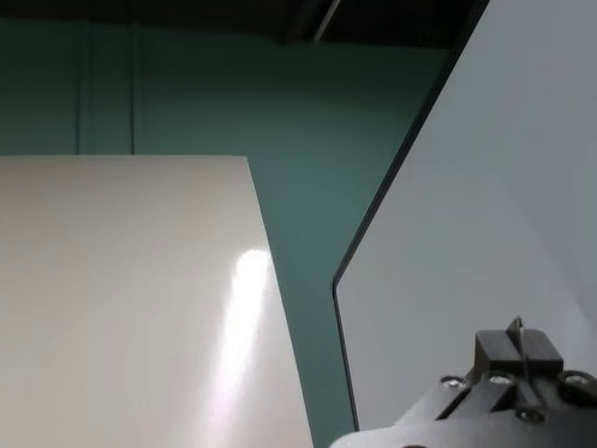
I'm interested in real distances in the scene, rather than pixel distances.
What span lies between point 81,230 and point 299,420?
24.97 inches

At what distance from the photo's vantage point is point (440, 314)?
0.648m

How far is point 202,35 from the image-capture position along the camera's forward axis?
2.200 metres

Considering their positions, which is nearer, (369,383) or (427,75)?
(369,383)

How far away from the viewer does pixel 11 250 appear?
1507 mm

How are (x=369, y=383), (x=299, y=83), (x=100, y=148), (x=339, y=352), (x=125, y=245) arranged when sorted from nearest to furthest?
(x=369, y=383) < (x=125, y=245) < (x=339, y=352) < (x=100, y=148) < (x=299, y=83)

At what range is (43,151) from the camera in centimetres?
184.1

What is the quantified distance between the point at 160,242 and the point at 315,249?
0.440m

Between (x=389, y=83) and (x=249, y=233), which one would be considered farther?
(x=389, y=83)

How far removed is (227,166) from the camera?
1.850 metres

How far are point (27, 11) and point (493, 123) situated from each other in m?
1.829

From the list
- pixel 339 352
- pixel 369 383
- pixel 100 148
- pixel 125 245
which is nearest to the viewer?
pixel 369 383

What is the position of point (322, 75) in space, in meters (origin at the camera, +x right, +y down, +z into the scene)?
(0.074, -0.456, 2.233)

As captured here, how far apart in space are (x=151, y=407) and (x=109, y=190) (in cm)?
58.8

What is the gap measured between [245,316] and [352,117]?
0.893 m

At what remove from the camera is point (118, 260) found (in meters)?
1.540

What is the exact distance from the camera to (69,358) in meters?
1.341

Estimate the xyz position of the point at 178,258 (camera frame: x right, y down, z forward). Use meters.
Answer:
(-0.258, 0.075, 1.576)

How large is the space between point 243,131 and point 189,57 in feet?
0.974

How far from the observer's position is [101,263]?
1523 mm

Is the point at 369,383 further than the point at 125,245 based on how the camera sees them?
No

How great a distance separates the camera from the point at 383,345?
0.790m

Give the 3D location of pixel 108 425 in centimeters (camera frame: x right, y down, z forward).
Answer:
(-32.2, 34.4, 125.7)
